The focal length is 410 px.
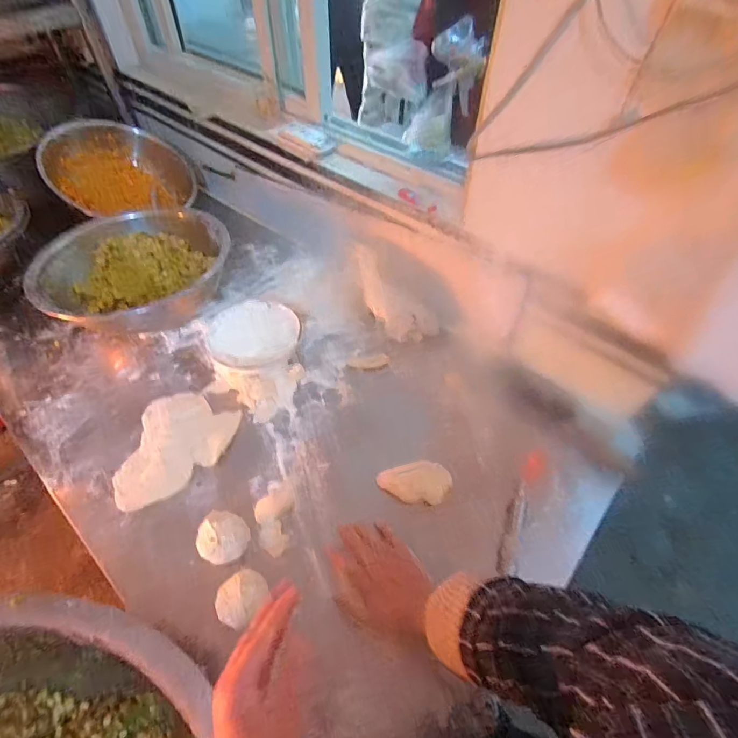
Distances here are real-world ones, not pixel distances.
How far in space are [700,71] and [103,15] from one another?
4.759 feet

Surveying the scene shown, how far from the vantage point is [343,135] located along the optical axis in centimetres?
87.6

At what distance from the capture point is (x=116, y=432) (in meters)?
0.704

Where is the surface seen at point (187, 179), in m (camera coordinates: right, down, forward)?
(-0.499, -0.521, 1.135)

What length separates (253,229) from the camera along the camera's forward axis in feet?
3.712

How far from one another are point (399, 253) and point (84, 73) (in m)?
1.174

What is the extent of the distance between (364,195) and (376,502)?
23.44 inches

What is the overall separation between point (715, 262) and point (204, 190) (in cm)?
122.9

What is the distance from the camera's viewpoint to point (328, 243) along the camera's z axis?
97.0cm

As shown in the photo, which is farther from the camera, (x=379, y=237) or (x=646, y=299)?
(x=379, y=237)

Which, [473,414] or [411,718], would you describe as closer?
[411,718]

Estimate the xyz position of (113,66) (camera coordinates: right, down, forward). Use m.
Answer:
(-0.745, -0.882, 1.203)

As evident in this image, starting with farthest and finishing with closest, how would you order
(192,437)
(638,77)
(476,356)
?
1. (476,356)
2. (192,437)
3. (638,77)

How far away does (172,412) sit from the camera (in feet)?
2.385

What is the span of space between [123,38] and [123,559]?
1.392 m

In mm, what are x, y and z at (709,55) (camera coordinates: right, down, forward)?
(323, -297, 390)

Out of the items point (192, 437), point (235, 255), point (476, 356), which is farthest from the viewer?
point (235, 255)

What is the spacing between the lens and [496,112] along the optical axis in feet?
1.901

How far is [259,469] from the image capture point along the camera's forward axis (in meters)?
0.662

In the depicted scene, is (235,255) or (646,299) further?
(235,255)

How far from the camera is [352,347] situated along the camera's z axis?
82.7 cm

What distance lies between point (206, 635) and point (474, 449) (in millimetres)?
462

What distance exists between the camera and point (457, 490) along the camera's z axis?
64.0 centimetres
